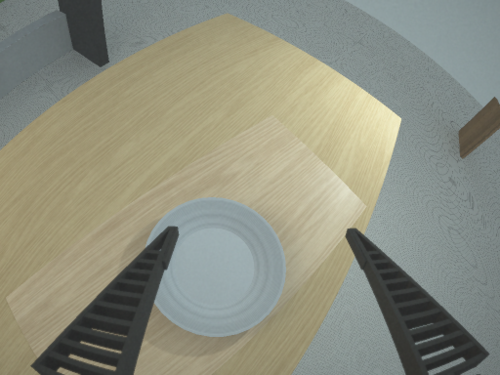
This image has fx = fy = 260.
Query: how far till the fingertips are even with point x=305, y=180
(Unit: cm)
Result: 30.7cm.
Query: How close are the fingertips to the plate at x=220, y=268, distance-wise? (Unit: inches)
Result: 9.4in.
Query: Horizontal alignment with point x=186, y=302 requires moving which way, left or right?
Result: Left.
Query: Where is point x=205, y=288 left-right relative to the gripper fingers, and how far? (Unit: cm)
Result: Left: 6.6cm.
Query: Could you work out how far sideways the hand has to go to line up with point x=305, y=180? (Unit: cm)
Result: Right: 9.4cm.
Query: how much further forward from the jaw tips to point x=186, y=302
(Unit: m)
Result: 0.105m.
